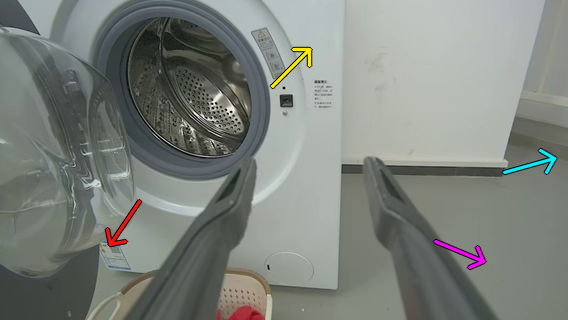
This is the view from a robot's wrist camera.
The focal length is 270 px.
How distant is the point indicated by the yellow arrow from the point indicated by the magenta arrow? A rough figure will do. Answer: 29 inches
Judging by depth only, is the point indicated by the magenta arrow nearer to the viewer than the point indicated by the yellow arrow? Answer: no
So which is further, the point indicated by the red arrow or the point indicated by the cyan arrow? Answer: the point indicated by the cyan arrow
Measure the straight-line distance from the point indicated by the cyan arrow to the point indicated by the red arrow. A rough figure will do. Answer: 70 inches
